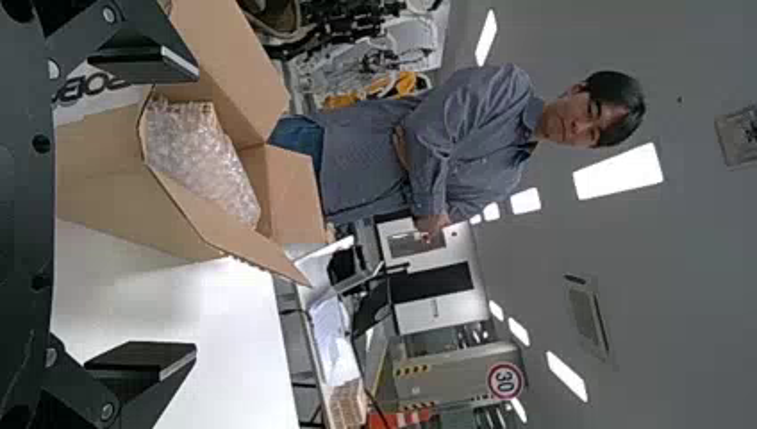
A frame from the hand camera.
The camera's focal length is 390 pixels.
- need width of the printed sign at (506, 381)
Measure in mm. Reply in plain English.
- The printed sign at (506, 381) is approximately 439 mm in width.
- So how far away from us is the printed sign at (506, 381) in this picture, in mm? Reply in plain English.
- The printed sign at (506, 381) lies at roughly 4623 mm from the camera.
